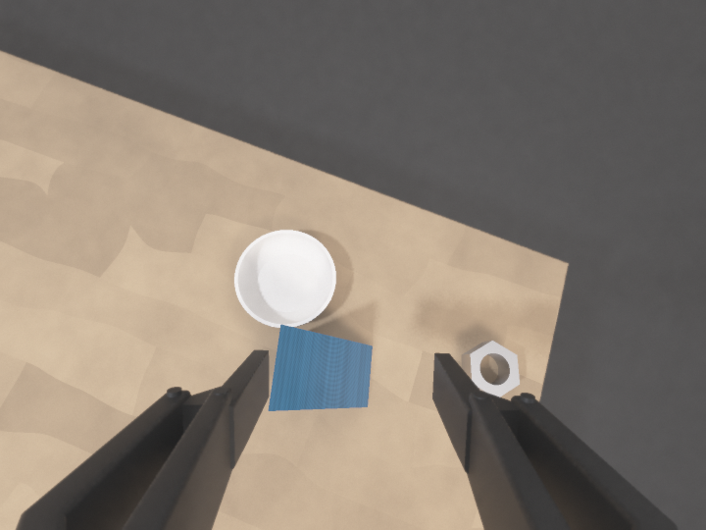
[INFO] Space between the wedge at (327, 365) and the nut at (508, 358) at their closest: 7.5 centimetres
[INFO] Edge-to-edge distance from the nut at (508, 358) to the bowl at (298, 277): 11.8 centimetres
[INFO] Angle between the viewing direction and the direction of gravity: 16°
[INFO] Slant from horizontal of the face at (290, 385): 54°
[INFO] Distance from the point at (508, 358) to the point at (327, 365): 14.7 centimetres
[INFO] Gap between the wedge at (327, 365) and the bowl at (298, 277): 0.6 centimetres
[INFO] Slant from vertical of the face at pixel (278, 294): 90°
